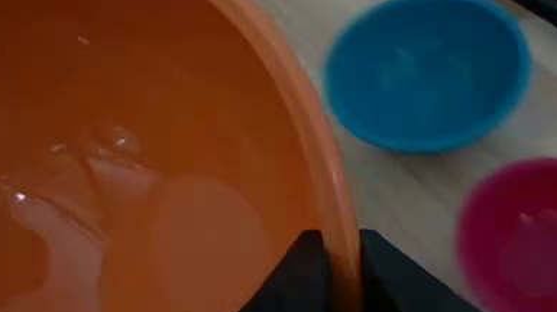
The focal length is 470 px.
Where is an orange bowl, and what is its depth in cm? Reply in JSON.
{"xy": [88, 174], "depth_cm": 18.5}
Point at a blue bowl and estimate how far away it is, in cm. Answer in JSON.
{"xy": [428, 58], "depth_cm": 42.4}
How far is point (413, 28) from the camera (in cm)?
41.5
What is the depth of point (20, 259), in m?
0.183
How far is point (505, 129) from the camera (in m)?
0.394
